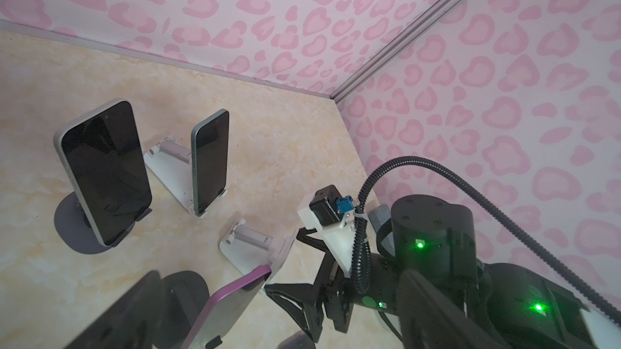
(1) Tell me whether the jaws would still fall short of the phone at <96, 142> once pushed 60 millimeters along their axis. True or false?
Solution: true
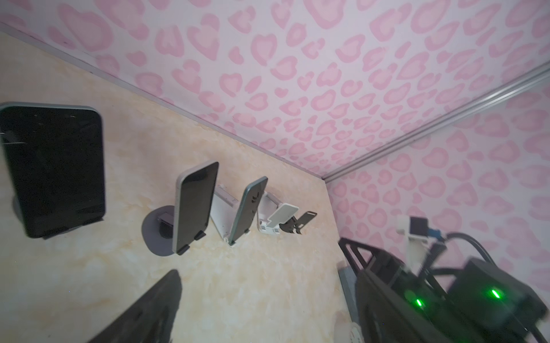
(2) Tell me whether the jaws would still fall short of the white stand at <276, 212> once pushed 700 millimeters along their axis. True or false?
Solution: false
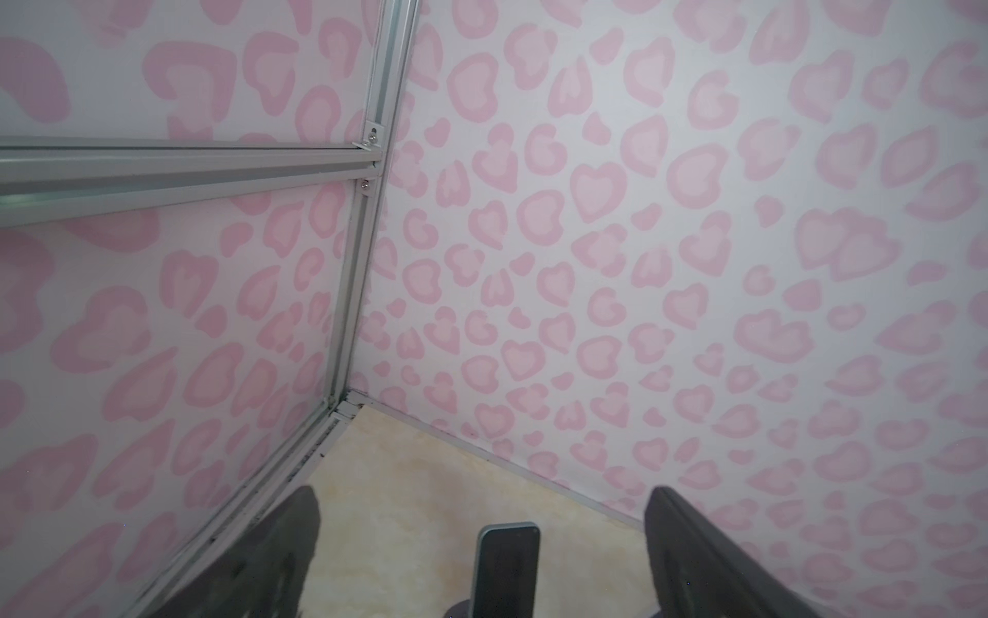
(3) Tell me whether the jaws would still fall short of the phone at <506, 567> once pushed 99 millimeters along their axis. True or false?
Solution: true
